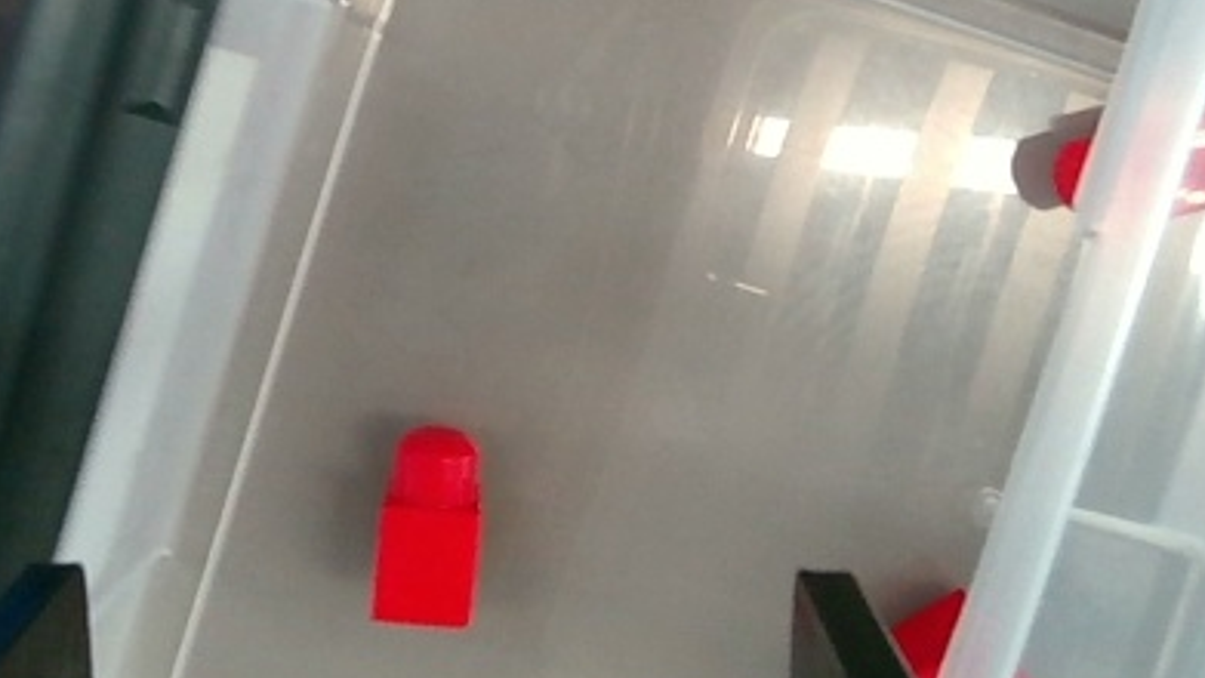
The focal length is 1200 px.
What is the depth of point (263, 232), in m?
0.392
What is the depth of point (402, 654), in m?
0.403
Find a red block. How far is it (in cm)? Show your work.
Pixel: (432, 513)
Edges: (421, 623), (441, 427)
Apparent size = sqrt((441 - 421)^2 + (623 - 427)^2) = 197 px
Real size ≈ 5.9 cm
Distance = focal length * real size / apparent size = 1200 * 5.9 / 197 = 35.9 cm
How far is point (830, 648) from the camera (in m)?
0.128
